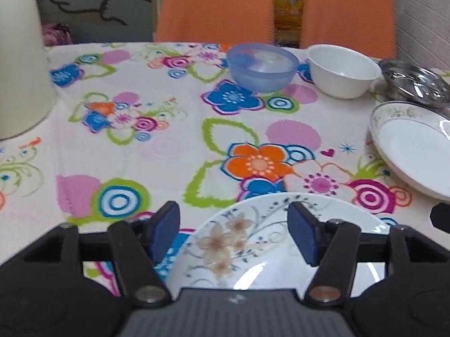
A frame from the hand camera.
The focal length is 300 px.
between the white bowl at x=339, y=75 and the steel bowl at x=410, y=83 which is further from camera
the steel bowl
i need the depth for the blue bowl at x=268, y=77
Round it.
36 centimetres
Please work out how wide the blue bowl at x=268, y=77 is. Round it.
9 centimetres
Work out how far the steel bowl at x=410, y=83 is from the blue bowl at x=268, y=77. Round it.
26 centimetres
